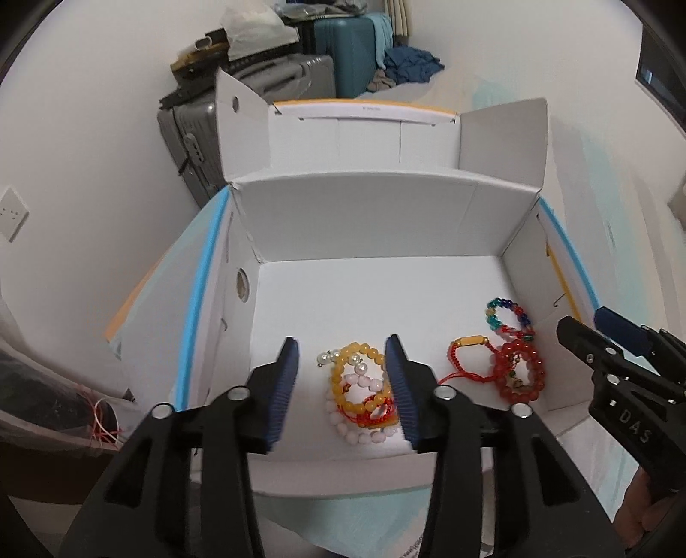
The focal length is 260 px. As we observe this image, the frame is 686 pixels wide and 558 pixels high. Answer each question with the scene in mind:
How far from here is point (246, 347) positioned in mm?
247

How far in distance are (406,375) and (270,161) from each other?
42.2 cm

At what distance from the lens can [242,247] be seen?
25.3 centimetres

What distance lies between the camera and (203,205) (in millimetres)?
689

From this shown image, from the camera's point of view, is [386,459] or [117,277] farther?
[117,277]

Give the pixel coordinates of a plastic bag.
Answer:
(52, 386)

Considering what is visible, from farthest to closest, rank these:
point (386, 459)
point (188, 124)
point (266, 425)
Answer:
point (188, 124), point (386, 459), point (266, 425)

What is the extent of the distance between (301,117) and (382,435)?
1.512ft

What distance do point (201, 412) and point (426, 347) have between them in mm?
232

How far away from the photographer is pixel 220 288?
189 millimetres

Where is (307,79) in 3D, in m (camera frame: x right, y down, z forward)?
(-0.085, -0.511, 0.520)

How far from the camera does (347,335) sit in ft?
0.88

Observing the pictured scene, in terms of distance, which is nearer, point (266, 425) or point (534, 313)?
point (266, 425)

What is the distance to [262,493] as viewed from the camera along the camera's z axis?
100 mm

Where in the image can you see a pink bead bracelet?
(356,435)

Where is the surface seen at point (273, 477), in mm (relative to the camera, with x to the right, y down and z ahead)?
(-44, 127, 133)

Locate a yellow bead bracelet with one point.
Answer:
[335, 378]

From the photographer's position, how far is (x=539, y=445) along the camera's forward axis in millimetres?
49

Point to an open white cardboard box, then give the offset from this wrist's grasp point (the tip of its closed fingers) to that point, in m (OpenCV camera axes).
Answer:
(369, 223), offset (0.030, -0.096, 0.141)

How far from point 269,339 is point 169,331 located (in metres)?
0.15

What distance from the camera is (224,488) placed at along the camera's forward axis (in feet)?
0.14
